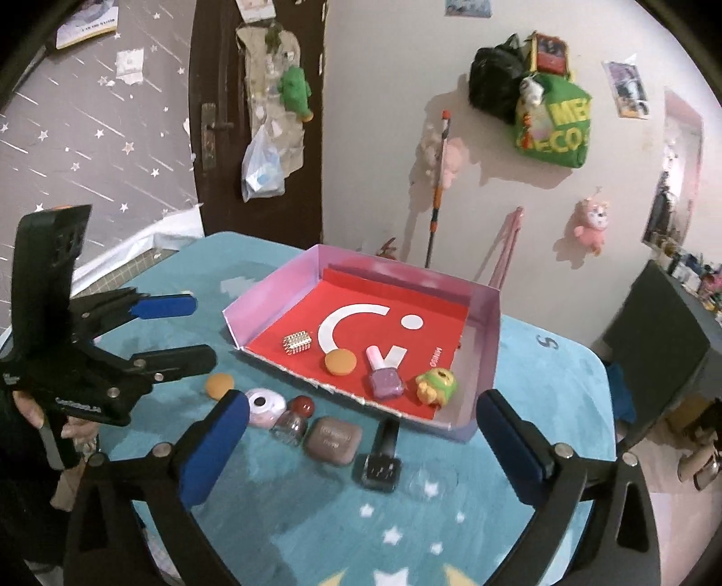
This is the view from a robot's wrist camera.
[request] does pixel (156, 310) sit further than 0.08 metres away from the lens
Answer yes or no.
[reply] Yes
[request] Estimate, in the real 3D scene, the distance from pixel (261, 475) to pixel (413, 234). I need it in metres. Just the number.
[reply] 1.35
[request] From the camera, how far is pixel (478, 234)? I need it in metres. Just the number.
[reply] 1.22
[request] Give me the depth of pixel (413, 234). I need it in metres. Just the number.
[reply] 1.39
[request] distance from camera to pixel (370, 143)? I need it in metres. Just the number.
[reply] 1.20
